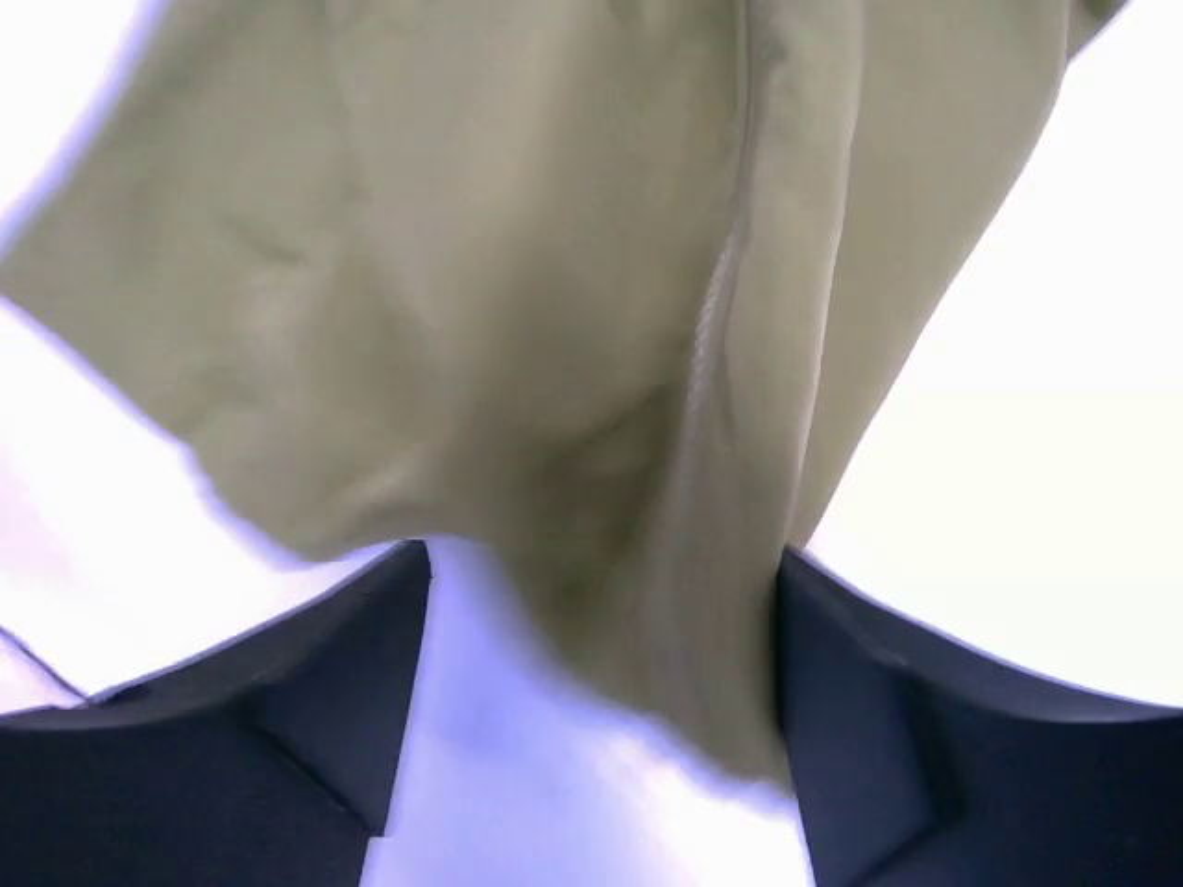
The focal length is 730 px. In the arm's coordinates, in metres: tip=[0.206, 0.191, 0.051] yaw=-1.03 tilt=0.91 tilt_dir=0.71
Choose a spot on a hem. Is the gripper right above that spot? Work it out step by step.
Hem: at (684, 610)
Where the gripper would land: (627, 540)
Error right in the picture ≈ 0.016 m
Error up in the picture ≈ -0.013 m
Picture right, in the arm's axes = (cos(yaw), sin(yaw)) = (cos(-1.03), sin(-1.03)) = (0.515, -0.857)
Picture up, in the arm's axes = (-sin(yaw), cos(yaw)) = (0.857, 0.515)
Move = error right × picture right + error up × picture up = 0.016 × (0.515, -0.857) + (-0.013) × (0.857, 0.515) = (-0.003, -0.020) m
Target = tip + move = (0.206, 0.191) + (-0.003, -0.020) = (0.203, 0.171) m
Length of the move = √((-0.003)² + (-0.020)²) = 0.02022 m
Lined up (within 0.02 m)? 0.02022 ≥ 0.02, so no
